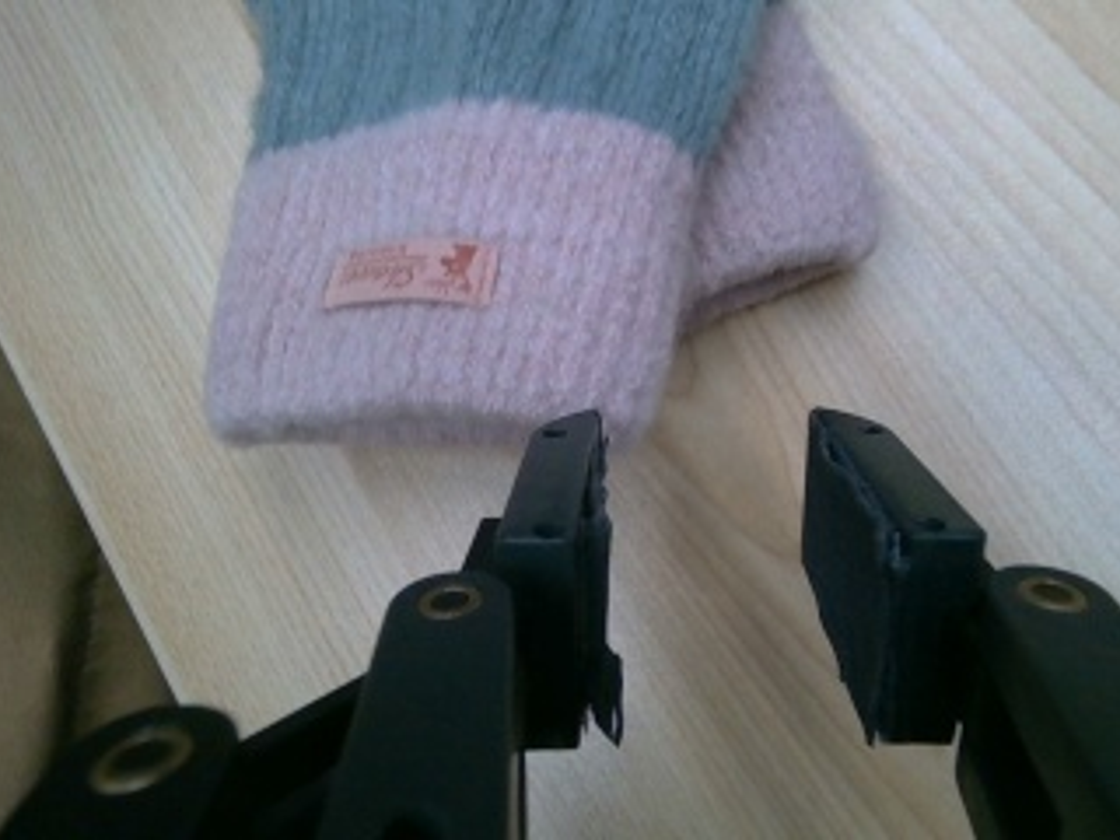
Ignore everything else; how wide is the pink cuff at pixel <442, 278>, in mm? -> 77 mm
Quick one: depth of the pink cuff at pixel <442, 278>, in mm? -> 119 mm
